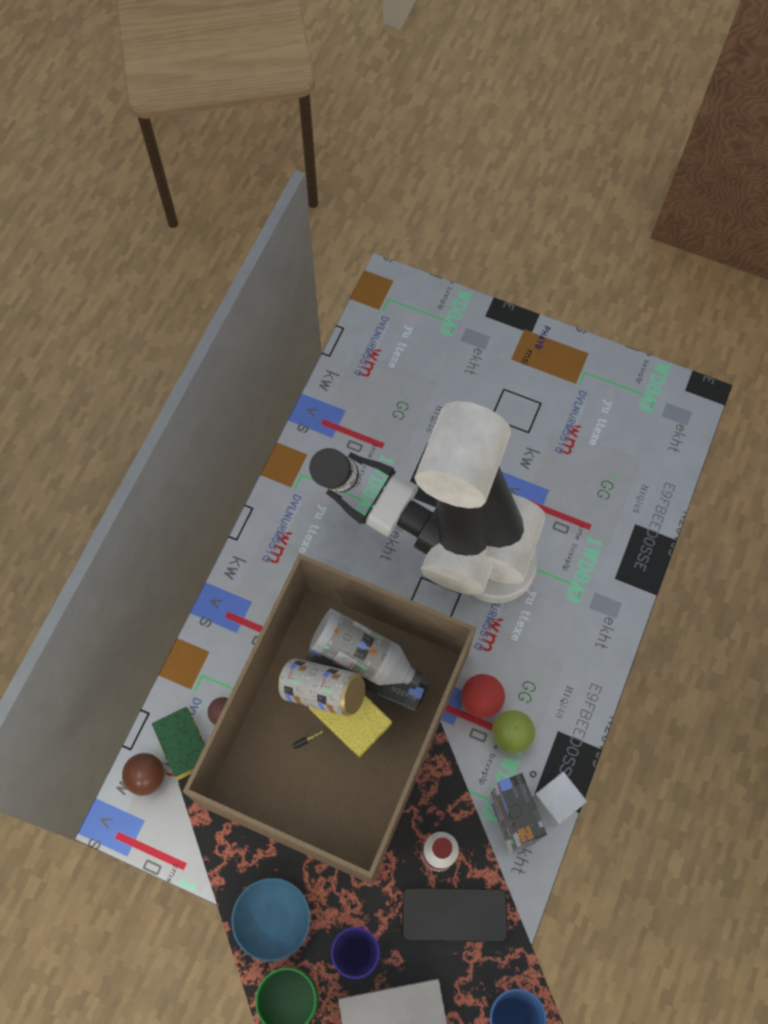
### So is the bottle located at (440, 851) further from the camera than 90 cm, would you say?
Yep.

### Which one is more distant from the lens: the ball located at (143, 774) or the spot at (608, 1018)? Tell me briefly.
Looks like the spot at (608, 1018).

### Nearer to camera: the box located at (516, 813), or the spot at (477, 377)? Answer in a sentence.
The box located at (516, 813) is in front.

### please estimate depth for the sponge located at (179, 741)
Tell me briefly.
Close to 183 cm.

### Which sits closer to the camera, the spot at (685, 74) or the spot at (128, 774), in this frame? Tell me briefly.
Looks like the spot at (128, 774).

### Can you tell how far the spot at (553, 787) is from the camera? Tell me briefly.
Roughly 178 cm from the viewpoint.

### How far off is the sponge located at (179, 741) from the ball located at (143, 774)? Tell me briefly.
Straight line: 8 cm.

